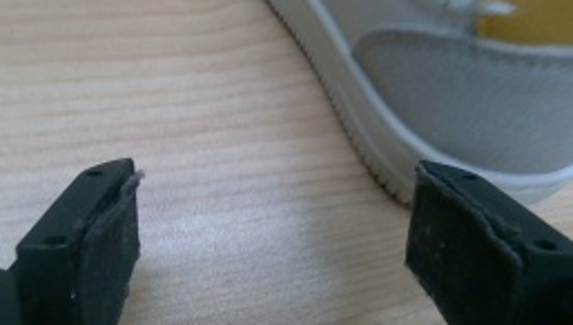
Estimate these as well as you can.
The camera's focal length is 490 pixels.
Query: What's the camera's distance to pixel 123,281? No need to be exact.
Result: 0.09m
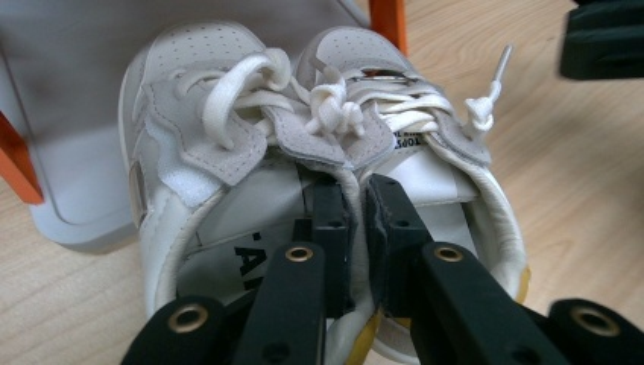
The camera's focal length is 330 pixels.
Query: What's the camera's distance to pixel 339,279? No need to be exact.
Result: 0.08m
